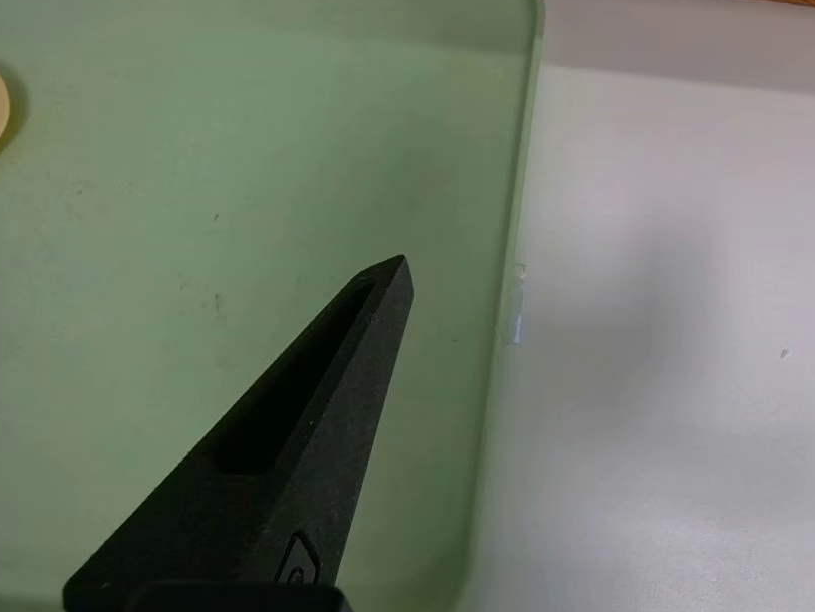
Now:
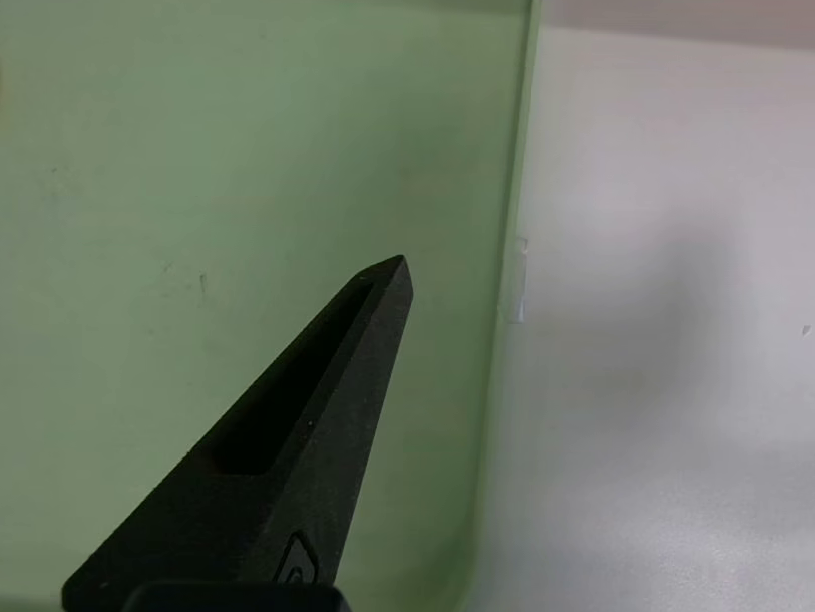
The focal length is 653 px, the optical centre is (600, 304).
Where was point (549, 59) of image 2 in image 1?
[549, 95]
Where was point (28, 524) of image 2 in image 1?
[47, 526]
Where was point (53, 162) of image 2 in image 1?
[79, 183]
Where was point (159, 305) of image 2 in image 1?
[177, 320]
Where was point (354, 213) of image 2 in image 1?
[363, 236]
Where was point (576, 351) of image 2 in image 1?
[570, 369]
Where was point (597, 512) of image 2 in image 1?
[588, 521]
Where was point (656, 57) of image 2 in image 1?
[648, 95]
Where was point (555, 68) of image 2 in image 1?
[554, 104]
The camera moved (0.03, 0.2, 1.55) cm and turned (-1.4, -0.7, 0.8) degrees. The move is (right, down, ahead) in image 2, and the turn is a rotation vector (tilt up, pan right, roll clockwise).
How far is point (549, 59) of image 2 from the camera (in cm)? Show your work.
Match in image 1: (549, 95)
Lens distortion: small
Without the rotation = (549, 95) rotated by (1.4, 0.7, -0.8) degrees = (554, 78)
Disparity in y = 78 − 59 = 19 px
Pixels from centre = 78 − 304 = -226 px
Depth = (focal length × move down − pixels from centre × move ahead) ÷ disparity = (653 × 0.2 − (-226) × 1.55) ÷ 19 = (130.6 − (-350.3)) ÷ 19 = 480.9 ÷ 19 = 25.3 cm
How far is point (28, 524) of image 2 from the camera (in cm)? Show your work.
Match in image 1: (47, 526)
Lens distortion: small
Without the rotation = (47, 526) rotated by (1.4, 0.7, -0.8) degrees = (68, 514)
Disparity in x = 68 − 28 = 40 px
Pixels from centre = 68 − 600 = -532 px
Depth = (focal length × move right − pixels from centre × move ahead) ÷ disparity = (653 × 0.03 − (-532) × 1.55) ÷ 40 = (19.59 − (-824.6)) ÷ 40 = 844.19 ÷ 40 = 21.1 cm
